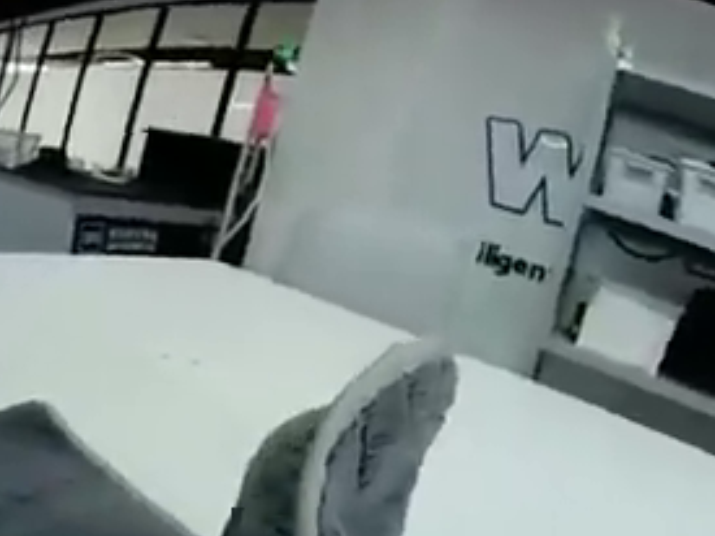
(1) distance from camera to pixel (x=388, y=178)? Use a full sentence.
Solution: From the viewpoint of this photo, pixel (x=388, y=178) is 2.76 m away.
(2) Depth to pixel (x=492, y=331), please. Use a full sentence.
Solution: In camera coordinates, pixel (x=492, y=331) has a depth of 2.65 m.
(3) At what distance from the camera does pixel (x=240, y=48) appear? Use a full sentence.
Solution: The camera sees pixel (x=240, y=48) at a depth of 3.89 m.
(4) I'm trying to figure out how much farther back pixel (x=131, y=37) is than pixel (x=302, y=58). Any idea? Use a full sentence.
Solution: Along the optical axis, pixel (x=131, y=37) is offset behind pixel (x=302, y=58) by 1.46 m.
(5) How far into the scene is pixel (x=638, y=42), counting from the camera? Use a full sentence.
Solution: In this image, the depth of pixel (x=638, y=42) is roughly 2.39 m.
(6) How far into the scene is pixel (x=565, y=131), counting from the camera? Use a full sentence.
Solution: Along the camera's viewing axis, pixel (x=565, y=131) is 2.57 m out.
